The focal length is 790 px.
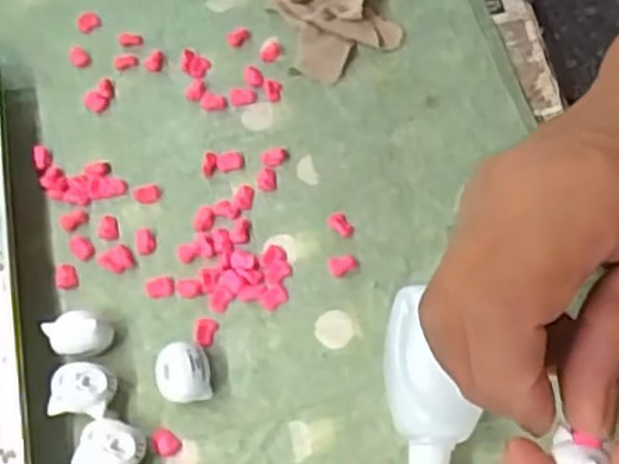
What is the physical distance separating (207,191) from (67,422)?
12.2 centimetres

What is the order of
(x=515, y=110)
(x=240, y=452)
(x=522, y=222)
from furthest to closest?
(x=515, y=110) → (x=240, y=452) → (x=522, y=222)

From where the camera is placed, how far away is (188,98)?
1.383 feet

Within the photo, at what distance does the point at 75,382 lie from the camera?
0.347 metres

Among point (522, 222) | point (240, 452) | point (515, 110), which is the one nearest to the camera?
point (522, 222)

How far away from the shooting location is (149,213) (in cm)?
39.7

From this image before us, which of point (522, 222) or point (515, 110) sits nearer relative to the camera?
point (522, 222)

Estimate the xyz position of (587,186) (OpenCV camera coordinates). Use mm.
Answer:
(79, -13, 216)

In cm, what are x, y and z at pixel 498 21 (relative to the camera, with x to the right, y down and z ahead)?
(10.2, -11.3, 41.0)

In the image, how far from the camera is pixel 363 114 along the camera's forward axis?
401mm

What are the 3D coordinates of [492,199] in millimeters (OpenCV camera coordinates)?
(57, -10, 239)

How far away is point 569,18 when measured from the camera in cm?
121.2

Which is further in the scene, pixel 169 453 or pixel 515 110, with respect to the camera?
pixel 515 110

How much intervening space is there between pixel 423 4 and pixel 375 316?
178 millimetres

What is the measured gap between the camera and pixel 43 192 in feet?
1.343

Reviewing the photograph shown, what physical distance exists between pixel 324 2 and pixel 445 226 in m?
0.141

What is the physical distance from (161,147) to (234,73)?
0.184ft

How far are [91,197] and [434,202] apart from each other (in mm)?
169

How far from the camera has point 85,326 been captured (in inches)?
14.04

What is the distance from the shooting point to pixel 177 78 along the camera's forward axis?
42.8 cm

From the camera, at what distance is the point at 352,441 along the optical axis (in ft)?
1.092
